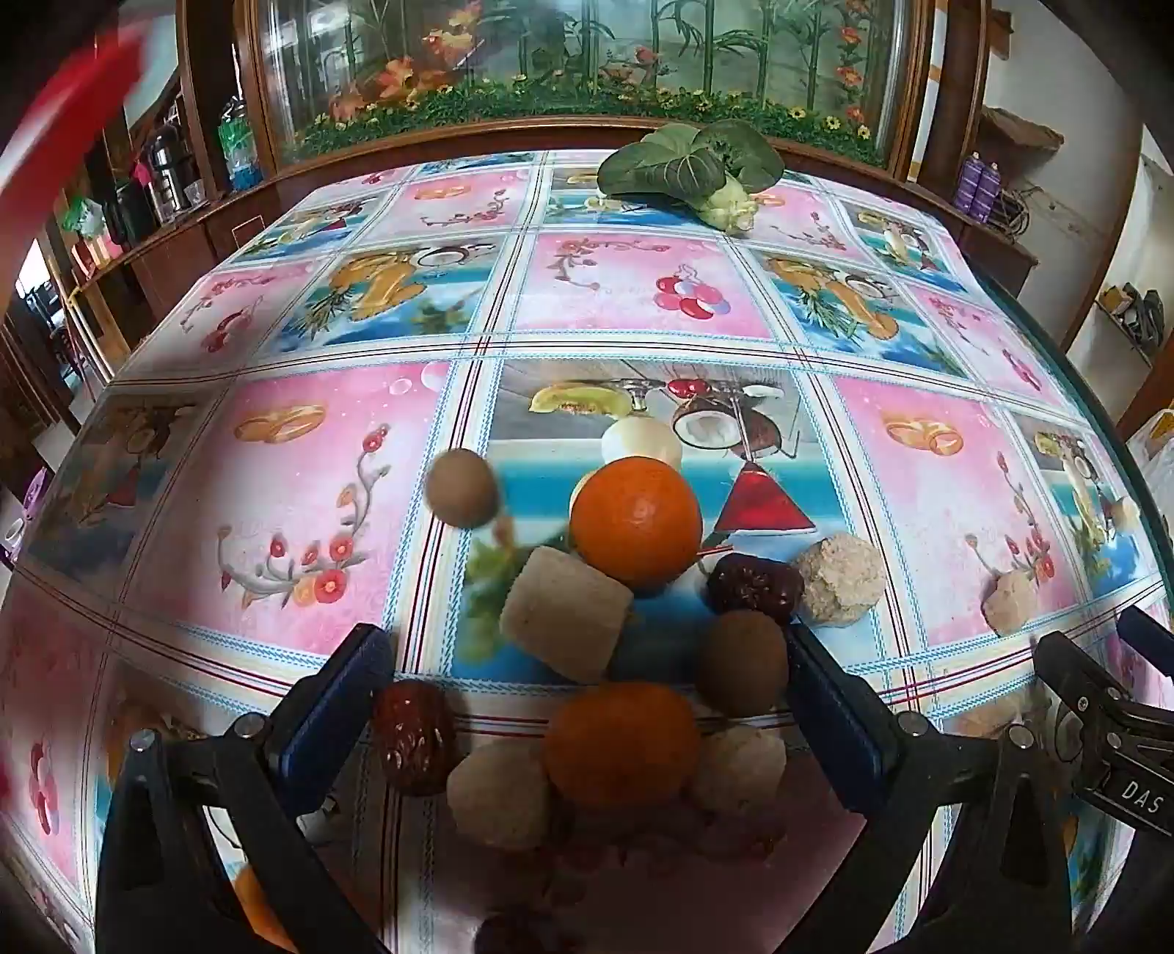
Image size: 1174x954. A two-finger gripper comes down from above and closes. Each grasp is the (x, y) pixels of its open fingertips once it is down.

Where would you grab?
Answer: [[397, 521], [530, 473]]

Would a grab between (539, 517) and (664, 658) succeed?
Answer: Yes

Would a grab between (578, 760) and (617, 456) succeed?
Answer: No

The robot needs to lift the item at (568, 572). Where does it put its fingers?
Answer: [[472, 689], [695, 485]]

